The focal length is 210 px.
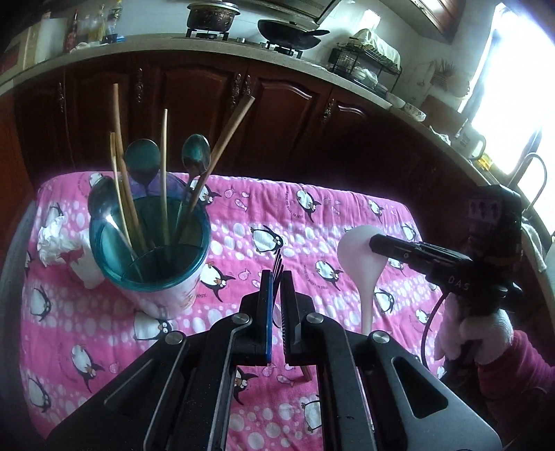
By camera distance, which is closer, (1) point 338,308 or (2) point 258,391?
(2) point 258,391

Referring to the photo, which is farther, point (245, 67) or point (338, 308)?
point (245, 67)

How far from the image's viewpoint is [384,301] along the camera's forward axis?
34.1 centimetres

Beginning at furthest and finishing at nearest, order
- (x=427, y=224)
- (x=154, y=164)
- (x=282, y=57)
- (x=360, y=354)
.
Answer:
(x=427, y=224), (x=282, y=57), (x=154, y=164), (x=360, y=354)

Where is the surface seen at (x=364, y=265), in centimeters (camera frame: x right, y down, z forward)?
(8.7, 3.7, 19.1)

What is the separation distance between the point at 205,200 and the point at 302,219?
179 millimetres

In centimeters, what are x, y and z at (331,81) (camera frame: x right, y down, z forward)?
(25.3, -64.6, 76.6)

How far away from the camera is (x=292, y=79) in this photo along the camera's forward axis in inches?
29.31

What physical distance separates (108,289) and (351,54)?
1634 millimetres

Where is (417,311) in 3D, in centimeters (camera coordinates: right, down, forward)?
(29.4, 17.4, 34.5)

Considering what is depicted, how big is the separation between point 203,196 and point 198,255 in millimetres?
176

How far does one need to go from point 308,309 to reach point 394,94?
177.7cm

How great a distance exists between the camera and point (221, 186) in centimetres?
34.3

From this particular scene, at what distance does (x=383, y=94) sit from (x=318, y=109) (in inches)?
29.75

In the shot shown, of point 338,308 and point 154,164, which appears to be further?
point 338,308

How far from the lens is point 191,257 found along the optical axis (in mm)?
185

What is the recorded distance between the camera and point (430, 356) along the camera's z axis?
271mm

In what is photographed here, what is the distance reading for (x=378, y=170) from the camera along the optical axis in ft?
3.500

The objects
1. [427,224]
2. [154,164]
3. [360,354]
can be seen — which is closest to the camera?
[360,354]

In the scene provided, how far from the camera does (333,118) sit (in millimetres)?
940

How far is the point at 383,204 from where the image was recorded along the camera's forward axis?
487 mm

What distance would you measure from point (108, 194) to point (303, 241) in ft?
1.033

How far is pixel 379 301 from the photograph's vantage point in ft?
1.113
